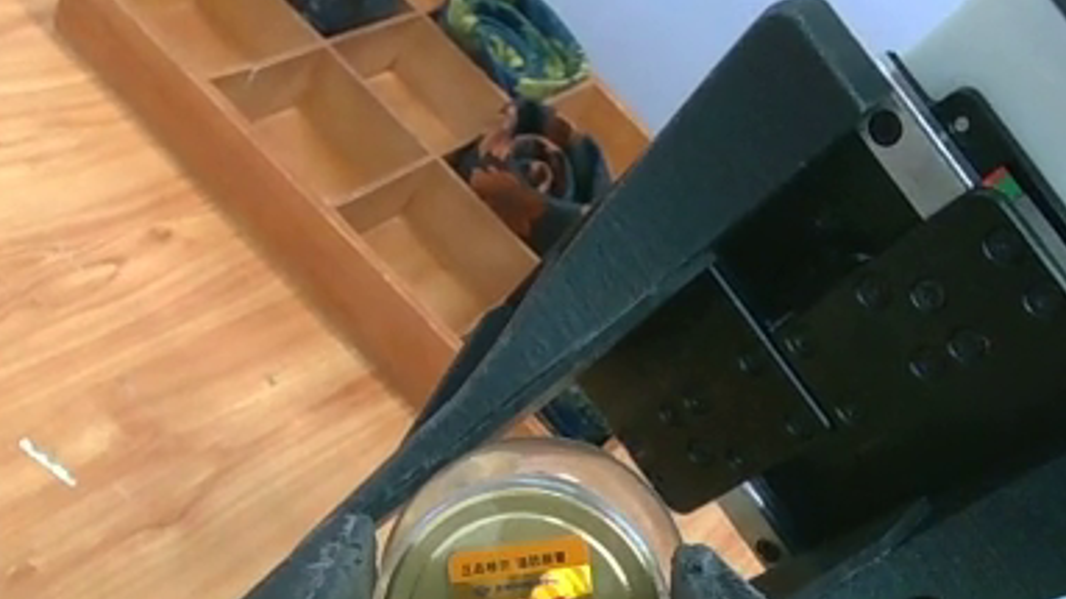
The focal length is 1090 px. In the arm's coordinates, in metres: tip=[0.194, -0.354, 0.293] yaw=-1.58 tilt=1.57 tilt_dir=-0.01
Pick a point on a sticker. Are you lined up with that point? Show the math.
Sticker: pixel (524, 597)
Where the gripper would land if lowered straight down: (526, 563)
Error right in the picture ≈ -0.003 m
Error up in the picture ≈ -0.009 m
Picture right, in the arm's axes = (cos(yaw), sin(yaw)) = (cos(-1.58), sin(-1.58)) = (-0.009, -1.000)
Picture up, in the arm's axes = (-sin(yaw), cos(yaw)) = (1.000, -0.009)
Move = error right · picture right + error up · picture up = -0.003 · (-0.009, -1.000) + (-0.009) · (1.000, -0.009) = (-0.009, 0.003) m
New position = tip + move = (0.194, -0.354) + (-0.009, 0.003) = (0.185, -0.351) m
Distance to move = √((-0.009)² + 0.003²) = 0.009 m
Lined up (within 0.02 m)? 0.009 < 0.02, so yes
